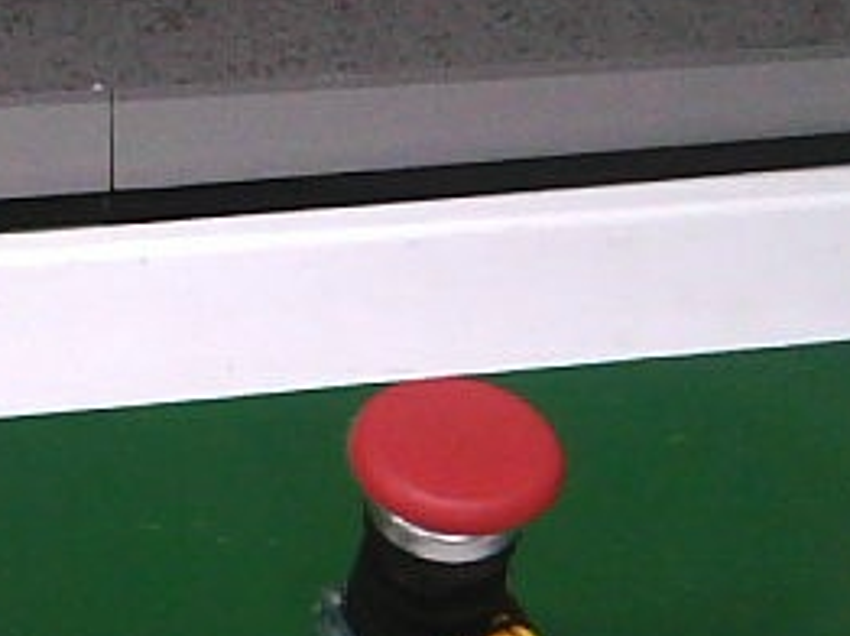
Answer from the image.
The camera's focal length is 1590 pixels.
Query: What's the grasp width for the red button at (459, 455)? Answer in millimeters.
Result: About 37 millimeters.
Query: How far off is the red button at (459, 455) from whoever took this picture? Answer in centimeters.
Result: Close to 27 centimeters.
